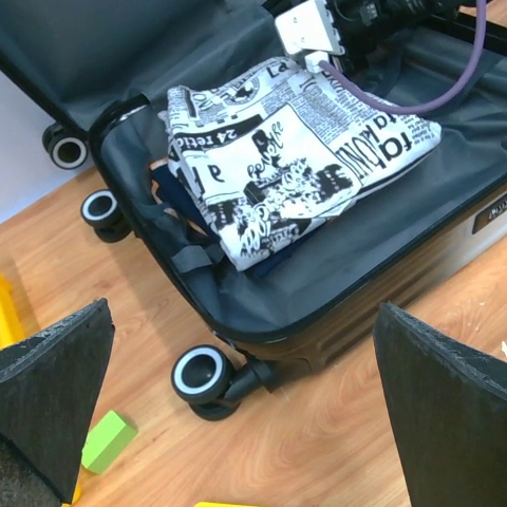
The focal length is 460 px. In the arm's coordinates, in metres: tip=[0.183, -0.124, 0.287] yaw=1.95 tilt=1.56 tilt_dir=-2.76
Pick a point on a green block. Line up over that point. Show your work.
Green block: at (112, 433)
Going straight down, the gripper lands at: (346, 492)
Gap right in the image ~ -0.202 m
Gap up in the image ~ 0.054 m
Image right, in the arm's axes = (cos(yaw), sin(yaw)) = (cos(1.95), sin(1.95)) = (-0.370, 0.929)
Image up, in the arm's axes = (-sin(yaw), cos(yaw)) = (-0.929, -0.370)
Move = gap right * image right + gap up * image up = -0.202 * (-0.370, 0.929) + 0.054 * (-0.929, -0.370) = (0.025, -0.208) m
Target = tip + move = (0.183, -0.124) + (0.025, -0.208) = (0.208, -0.332) m
Length of the move = sqrt(0.025**2 + (-0.208)**2) = 0.209 m
Already lined up (within 0.02 m)? 0.209 >= 0.02, so no
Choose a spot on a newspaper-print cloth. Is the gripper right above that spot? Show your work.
Newspaper-print cloth: at (283, 150)
Going straight down, the gripper lands at: (346, 492)
Gap right in the image ~ -0.013 m
Gap up in the image ~ 0.300 m
Image right, in the arm's axes = (cos(yaw), sin(yaw)) = (cos(1.95), sin(1.95)) = (-0.370, 0.929)
Image up, in the arm's axes = (-sin(yaw), cos(yaw)) = (-0.929, -0.370)
Move = gap right * image right + gap up * image up = -0.013 * (-0.370, 0.929) + 0.300 * (-0.929, -0.370) = (-0.274, -0.123) m
Target = tip + move = (0.183, -0.124) + (-0.274, -0.123) = (-0.091, -0.247) m
Length of the move = sqrt((-0.274)**2 + (-0.123)**2) = 0.300 m
Lined up (within 0.02 m)? 0.300 >= 0.02, so no
